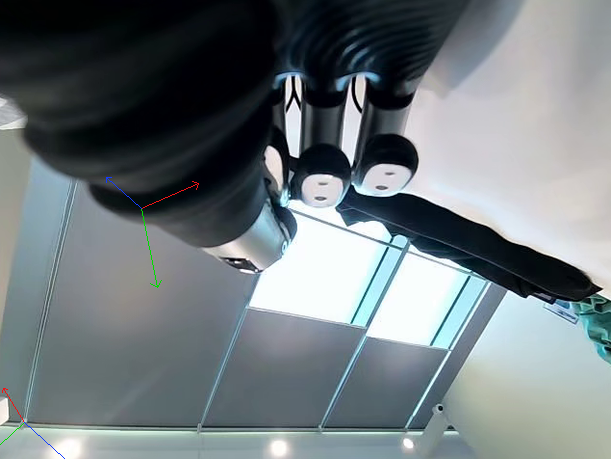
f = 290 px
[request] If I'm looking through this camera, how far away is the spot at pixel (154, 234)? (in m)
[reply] approx. 1.34 metres
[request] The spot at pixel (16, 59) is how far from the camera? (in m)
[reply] approx. 0.04 metres
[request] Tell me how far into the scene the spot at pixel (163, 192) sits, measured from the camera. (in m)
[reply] approx. 0.06 metres
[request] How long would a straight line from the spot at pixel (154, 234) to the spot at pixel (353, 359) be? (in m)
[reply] approx. 1.59 metres
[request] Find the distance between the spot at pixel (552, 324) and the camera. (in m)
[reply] approx. 2.11 metres
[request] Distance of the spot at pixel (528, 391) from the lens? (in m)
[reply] approx. 2.13 metres
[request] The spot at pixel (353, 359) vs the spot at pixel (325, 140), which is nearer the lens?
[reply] the spot at pixel (325, 140)
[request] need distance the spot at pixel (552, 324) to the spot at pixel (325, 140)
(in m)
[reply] approx. 2.77 metres
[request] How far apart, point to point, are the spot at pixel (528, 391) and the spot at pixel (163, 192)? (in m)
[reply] approx. 2.92 metres
